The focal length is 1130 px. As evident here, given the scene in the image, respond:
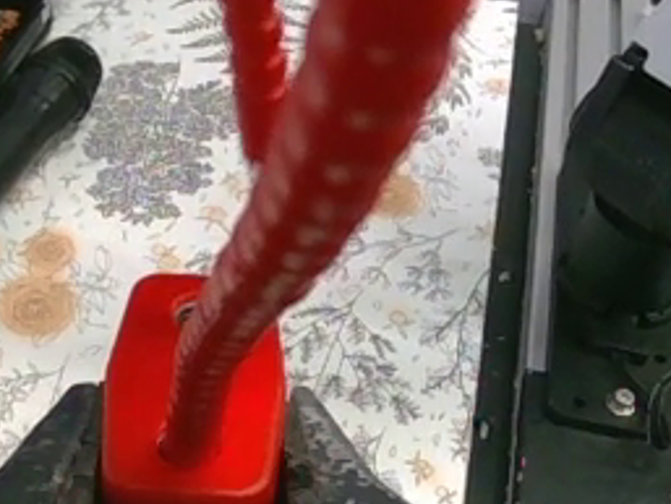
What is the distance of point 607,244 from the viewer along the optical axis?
58.8 cm

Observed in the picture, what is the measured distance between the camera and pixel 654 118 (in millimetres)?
531

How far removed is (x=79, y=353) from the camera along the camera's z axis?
571 millimetres

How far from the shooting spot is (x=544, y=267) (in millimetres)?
636

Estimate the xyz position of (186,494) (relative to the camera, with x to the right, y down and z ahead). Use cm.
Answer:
(-1.5, 2.4, 10.8)

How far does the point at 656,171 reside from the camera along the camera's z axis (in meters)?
0.53

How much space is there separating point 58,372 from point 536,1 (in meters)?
0.50

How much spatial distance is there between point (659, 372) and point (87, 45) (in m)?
0.38

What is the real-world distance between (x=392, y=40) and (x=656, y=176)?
508 millimetres

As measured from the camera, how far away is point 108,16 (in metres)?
0.78

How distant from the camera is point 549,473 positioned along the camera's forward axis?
55.0 centimetres

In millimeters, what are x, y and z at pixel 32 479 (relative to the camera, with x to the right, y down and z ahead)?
(-29, 22, 105)

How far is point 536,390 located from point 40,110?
31.9cm

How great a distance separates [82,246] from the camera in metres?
0.62

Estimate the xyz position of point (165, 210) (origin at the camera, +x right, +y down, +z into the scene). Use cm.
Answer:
(-10.1, -2.4, 65.2)

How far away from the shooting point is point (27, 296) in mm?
593
